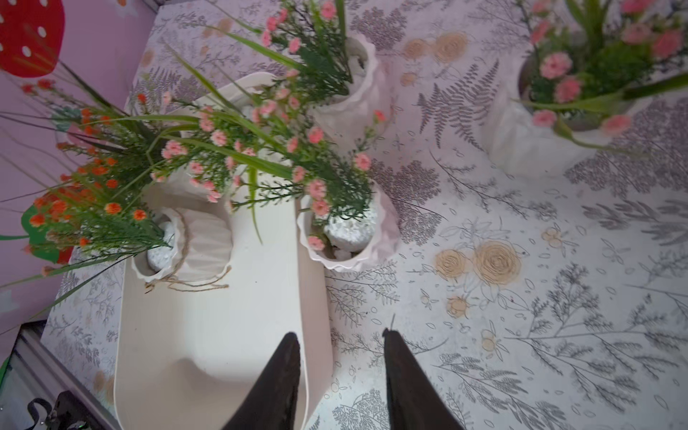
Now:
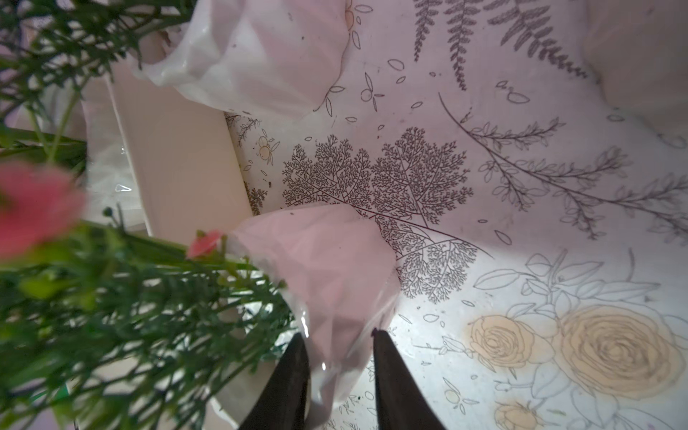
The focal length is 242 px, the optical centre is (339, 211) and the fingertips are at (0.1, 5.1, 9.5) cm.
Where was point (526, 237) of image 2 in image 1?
[462, 211]
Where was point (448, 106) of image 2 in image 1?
[432, 153]
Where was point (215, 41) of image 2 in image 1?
[355, 104]
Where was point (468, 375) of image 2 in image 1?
[433, 285]
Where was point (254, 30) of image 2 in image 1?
[367, 105]
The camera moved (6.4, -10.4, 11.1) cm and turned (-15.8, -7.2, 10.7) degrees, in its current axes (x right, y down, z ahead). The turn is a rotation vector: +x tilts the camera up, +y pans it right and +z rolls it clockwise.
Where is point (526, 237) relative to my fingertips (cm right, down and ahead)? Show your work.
Match in image 1: (462, 211)
Lens distortion: small
Without the rotation = (462, 211) rotated by (15.8, 7.2, -10.7) degrees = (502, 110)
Shift in y = 110 − 237 = -127 px
Pixels from centre = 110 − 211 = -101 px
Depth = (focal length × move down − pixels from centre × move ahead) / shift = (242 × (-10.4) − (-101) × 11.1) / (-127) = (-2516.8 − (-1121.1)) / (-127) = -1395.7 / (-127) = 11.0 cm
Right of the camera = (x − centre x) × depth / focal length = (526 − 339) × 11.0 / 242 = 8.5 cm
Down from the camera = (y − centre y) × depth / focal length = (237 − 211) × 11.0 / 242 = 1.2 cm
From the fingertips = (right, down, depth) − fingertips = (8.5, 1.2, 11.0) − (0.1, 5.1, 9.5) = (8.4, -3.9, 1.5) cm
Is that point where the fingertips would close? no
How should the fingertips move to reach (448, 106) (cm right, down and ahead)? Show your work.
Match in image 1: (432, 153)
Lens distortion: small
Without the rotation = (432, 153) rotated by (15.8, 7.2, -10.7) degrees = (462, 45)
Shift in y = 45 − 106 = -61 px
Pixels from centre = 45 − 211 = -166 px
Depth = (focal length × move down − pixels from centre × move ahead) / shift = (242 × (-10.4) − (-166) × 11.1) / (-61) = (-2516.8 − (-1842.6)) / (-61) = -674.2 / (-61) = 11.1 cm
Right of the camera ≈ 5.0 cm
Down from the camera ≈ -4.5 cm
From the fingertips = (right, down, depth) − fingertips = (5.0, -4.5, 11.1) − (0.1, 5.1, 9.5) = (4.9, -9.6, 1.6) cm
Is that point where the fingertips would close? no
